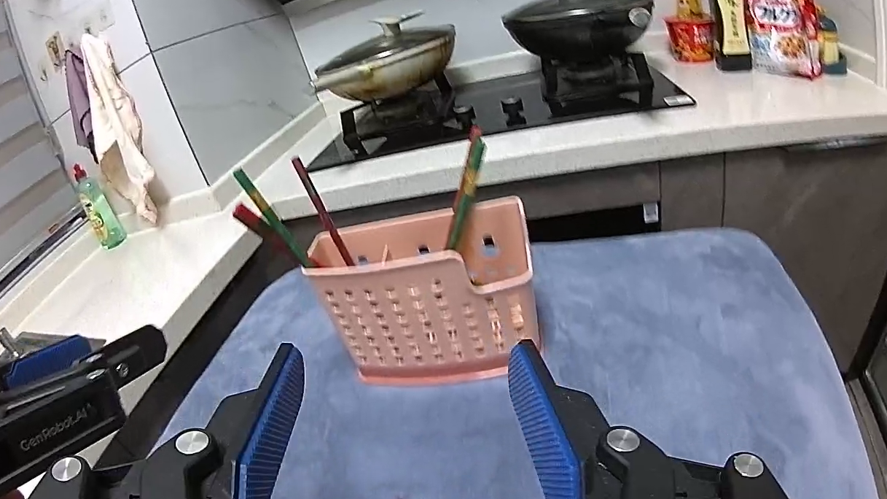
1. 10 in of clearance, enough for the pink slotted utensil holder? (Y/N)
Y
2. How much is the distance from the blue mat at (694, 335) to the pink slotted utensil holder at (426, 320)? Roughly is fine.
10 in
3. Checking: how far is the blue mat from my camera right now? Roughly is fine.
14 in
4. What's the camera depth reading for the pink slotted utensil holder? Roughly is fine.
15 in
